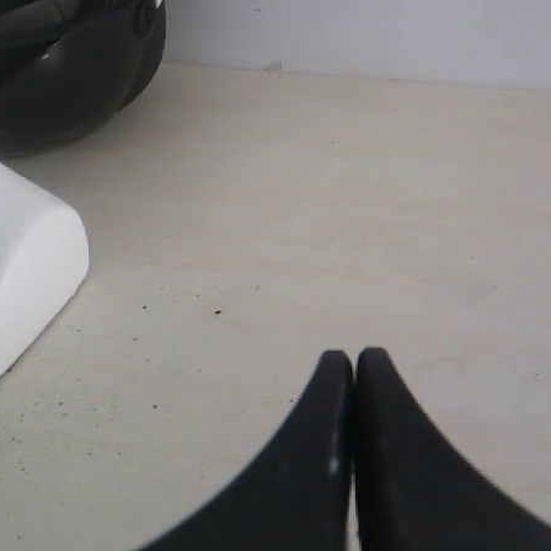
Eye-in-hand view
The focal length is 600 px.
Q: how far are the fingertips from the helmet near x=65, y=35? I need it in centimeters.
40.4 centimetres

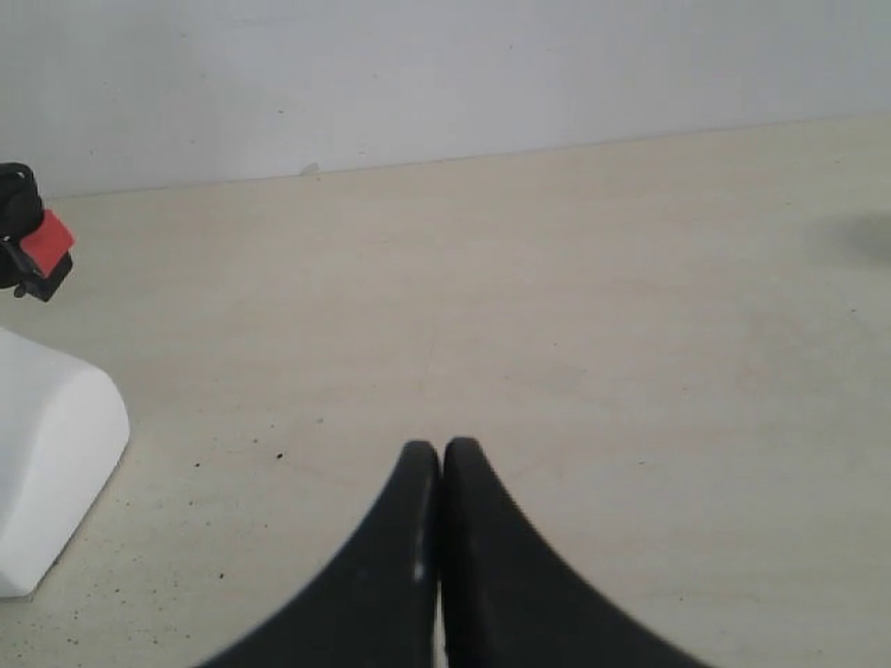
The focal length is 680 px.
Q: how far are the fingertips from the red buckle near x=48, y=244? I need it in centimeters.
27.7 centimetres

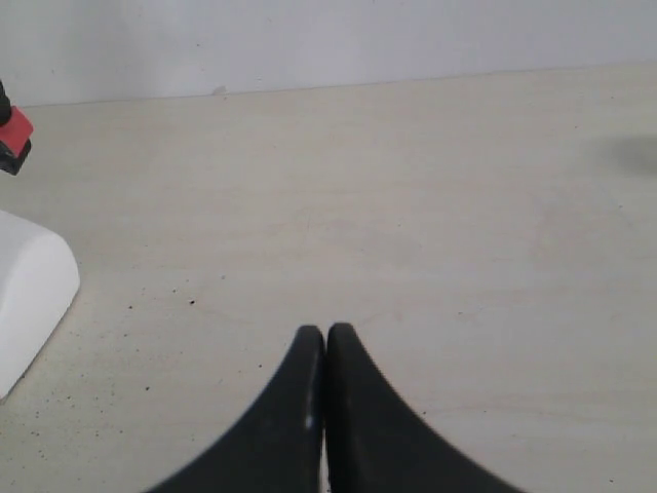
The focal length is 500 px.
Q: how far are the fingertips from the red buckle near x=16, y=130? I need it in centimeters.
27.9 centimetres

